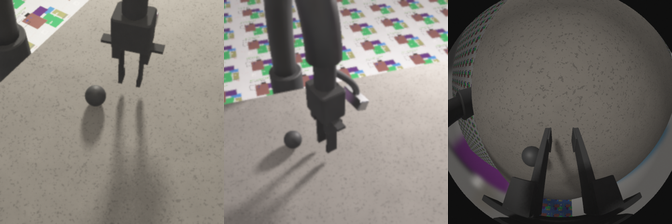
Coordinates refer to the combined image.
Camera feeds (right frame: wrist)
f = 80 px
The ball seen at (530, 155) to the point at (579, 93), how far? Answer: 118mm
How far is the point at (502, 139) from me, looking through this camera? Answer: 135mm
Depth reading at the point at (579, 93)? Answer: 99mm
